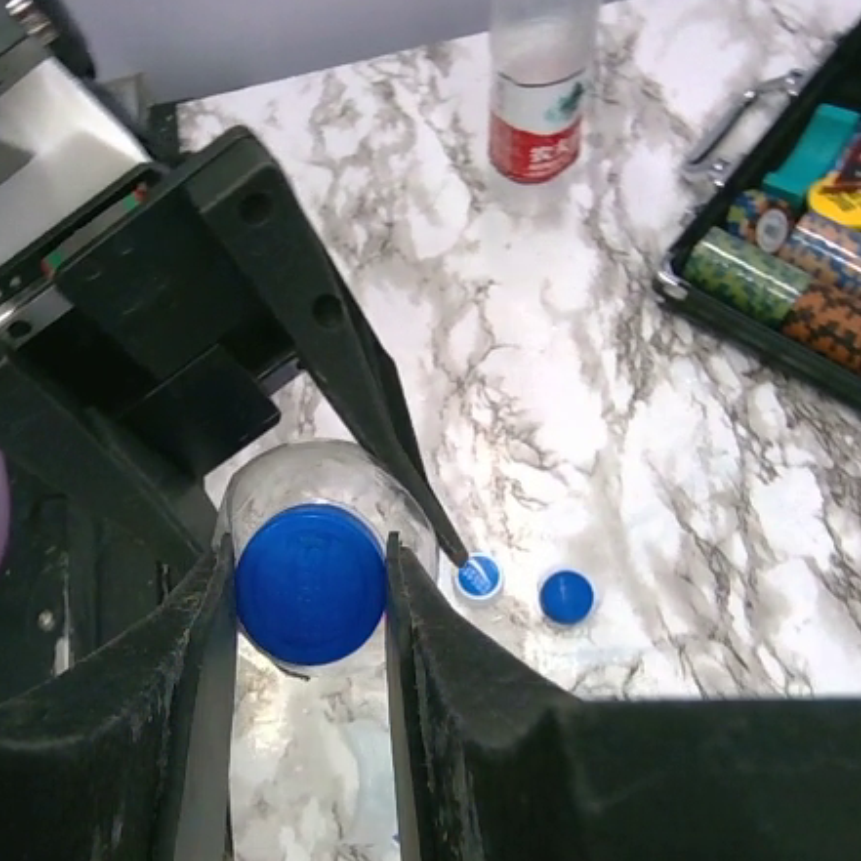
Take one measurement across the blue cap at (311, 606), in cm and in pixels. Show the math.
Physical span ≈ 2.9 cm
Edge pixels: (311, 506), (311, 664)
Apparent span = 664 - 506 = 158 px
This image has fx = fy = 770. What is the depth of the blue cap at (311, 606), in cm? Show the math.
Distance from the camera = focal length · physical span / apparent span = 770 · 2.9 / 158 = 14.1 cm
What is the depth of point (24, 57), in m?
0.148
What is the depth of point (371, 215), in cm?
58.4
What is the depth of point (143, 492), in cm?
20.3
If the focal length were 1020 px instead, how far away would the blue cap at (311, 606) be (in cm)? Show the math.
Distance from the camera = focal length · physical span / apparent span = 1020 · 2.9 / 158 = 18.7 cm
